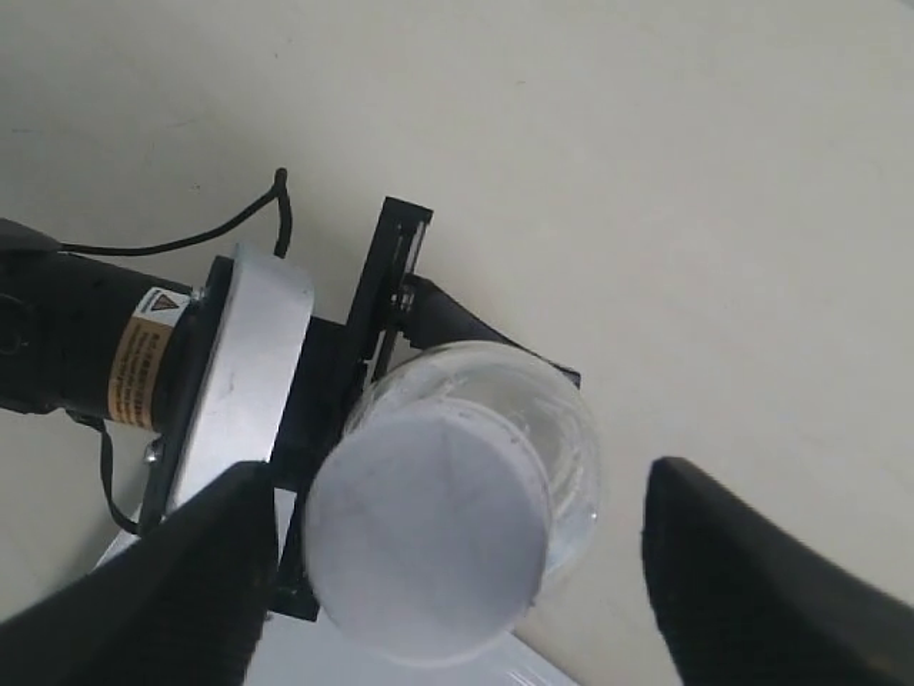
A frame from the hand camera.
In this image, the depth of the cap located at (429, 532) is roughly 105 mm.
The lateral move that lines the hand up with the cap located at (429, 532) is 6 mm to the left.
